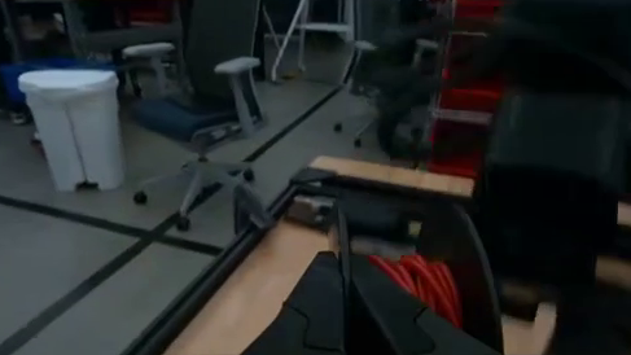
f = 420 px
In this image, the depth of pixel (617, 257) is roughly 0.52 metres.
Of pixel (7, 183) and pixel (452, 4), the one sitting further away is pixel (7, 183).
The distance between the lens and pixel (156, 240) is 1.88 metres.
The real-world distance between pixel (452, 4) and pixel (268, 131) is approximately 1.87 metres.
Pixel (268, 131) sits 3.30 metres from the camera.
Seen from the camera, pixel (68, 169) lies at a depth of 2.28 metres.
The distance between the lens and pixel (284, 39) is 4.90 metres.
